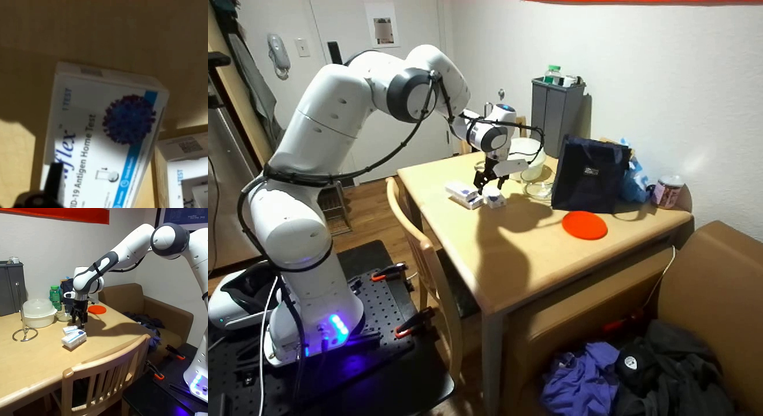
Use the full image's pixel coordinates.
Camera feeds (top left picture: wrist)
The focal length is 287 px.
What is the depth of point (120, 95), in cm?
16.0
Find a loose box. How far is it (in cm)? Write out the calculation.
Pixel: (100, 152)
Edges: (47, 128), (148, 160)
Apparent size = √((148 − 47)² + (160 − 128)²) = 106 px
Physical size ≈ 6.7 cm
Depth = focal length × physical size ÷ apparent size = 287 × 6.7 ÷ 106 = 18.1 cm
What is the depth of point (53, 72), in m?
0.182
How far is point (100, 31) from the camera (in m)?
0.172
